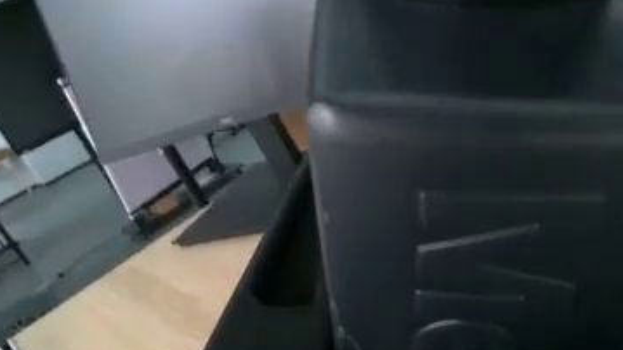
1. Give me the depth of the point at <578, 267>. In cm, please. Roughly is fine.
6
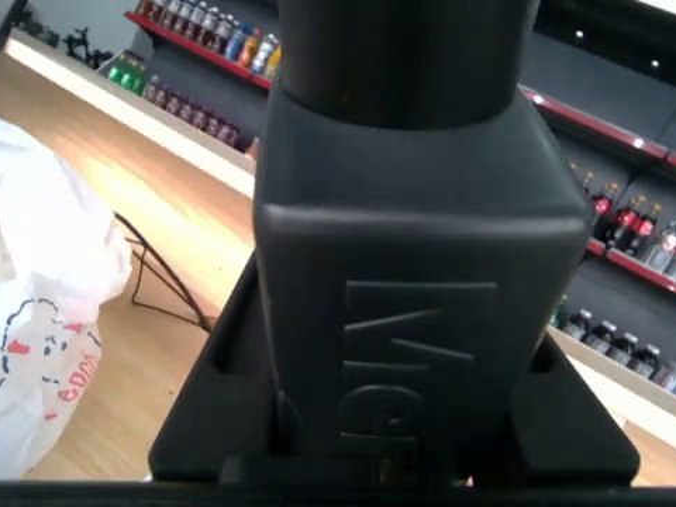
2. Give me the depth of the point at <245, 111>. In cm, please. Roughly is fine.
197
